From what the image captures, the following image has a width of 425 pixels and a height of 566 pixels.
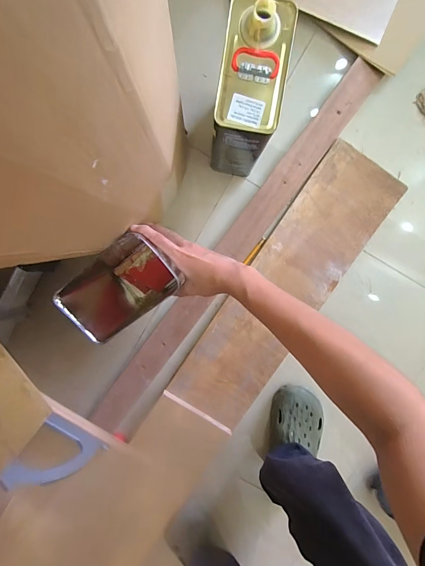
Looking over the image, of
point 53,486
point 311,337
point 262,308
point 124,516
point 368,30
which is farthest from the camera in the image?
point 124,516

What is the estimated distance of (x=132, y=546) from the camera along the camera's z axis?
0.714 meters

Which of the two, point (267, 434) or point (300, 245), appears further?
point (267, 434)

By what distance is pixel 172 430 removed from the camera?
70.5 cm

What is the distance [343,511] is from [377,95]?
75.2 centimetres

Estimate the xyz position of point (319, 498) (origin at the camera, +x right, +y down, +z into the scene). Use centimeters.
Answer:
(15.2, 30.8, 43.7)

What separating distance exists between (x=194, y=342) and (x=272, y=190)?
37.0 cm

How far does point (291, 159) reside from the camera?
25.17 inches

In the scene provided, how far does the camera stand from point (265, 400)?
73.9 centimetres

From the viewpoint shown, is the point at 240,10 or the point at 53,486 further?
the point at 53,486

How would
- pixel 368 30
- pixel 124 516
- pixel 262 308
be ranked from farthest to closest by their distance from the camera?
pixel 124 516 → pixel 368 30 → pixel 262 308

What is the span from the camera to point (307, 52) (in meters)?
0.632

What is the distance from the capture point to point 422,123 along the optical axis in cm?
66.0

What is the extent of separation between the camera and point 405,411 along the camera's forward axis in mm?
236

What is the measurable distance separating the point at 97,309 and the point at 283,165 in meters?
0.492

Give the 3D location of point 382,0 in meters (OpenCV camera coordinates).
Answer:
(0.337, -0.560, 0.607)

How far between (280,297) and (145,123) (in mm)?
226

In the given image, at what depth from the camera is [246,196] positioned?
25.63 inches

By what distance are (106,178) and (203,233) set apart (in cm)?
42.1

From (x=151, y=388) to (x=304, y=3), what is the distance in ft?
2.853

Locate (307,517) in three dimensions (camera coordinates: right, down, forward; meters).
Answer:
(0.143, 0.352, 0.460)

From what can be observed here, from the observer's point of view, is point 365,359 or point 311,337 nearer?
point 365,359

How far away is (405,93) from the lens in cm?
64.6
